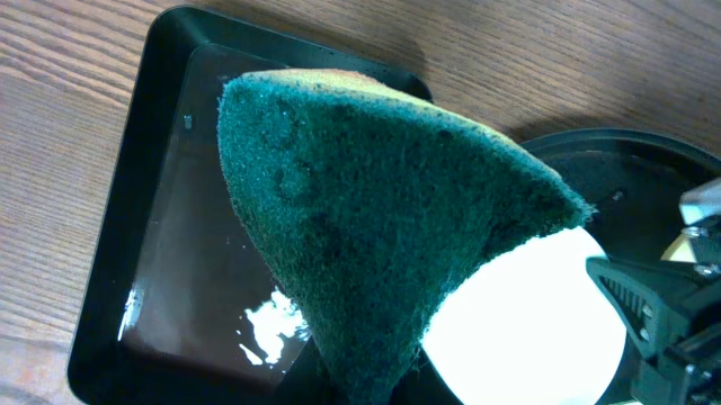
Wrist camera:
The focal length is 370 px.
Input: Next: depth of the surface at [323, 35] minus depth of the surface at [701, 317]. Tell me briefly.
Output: 85 mm, approximately.
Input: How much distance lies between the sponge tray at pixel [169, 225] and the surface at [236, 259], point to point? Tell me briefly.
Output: Best guess: 56 mm.
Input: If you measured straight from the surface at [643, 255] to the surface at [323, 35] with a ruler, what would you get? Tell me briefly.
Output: Around 305 mm.
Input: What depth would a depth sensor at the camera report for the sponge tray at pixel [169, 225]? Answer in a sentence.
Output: It's 275 mm away.
